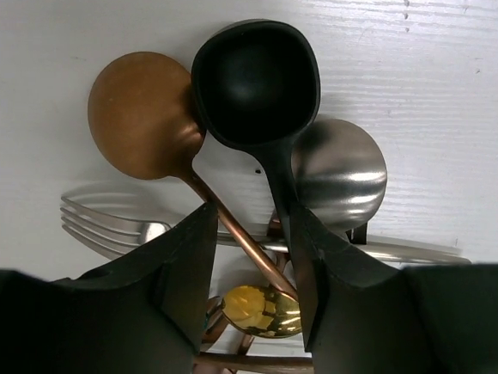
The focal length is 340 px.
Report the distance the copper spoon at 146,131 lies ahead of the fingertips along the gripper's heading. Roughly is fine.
1 cm
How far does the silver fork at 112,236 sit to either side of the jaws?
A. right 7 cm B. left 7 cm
B
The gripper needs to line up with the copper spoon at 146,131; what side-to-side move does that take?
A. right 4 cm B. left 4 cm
B
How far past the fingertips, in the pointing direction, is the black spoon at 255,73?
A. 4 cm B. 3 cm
B
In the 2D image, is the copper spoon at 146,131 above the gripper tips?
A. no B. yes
B
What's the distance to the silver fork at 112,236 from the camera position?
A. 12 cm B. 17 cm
B
